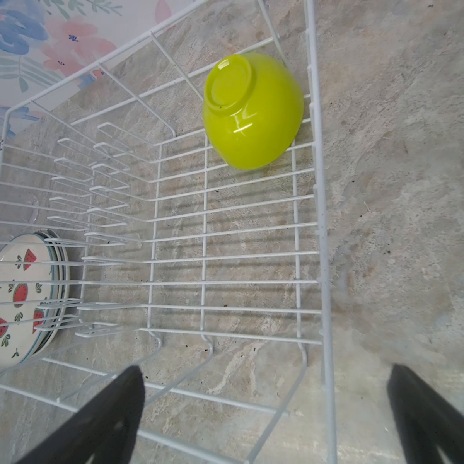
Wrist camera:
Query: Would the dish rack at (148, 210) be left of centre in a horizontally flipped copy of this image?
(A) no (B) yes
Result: A
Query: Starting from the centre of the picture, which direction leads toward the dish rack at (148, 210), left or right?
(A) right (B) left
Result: B
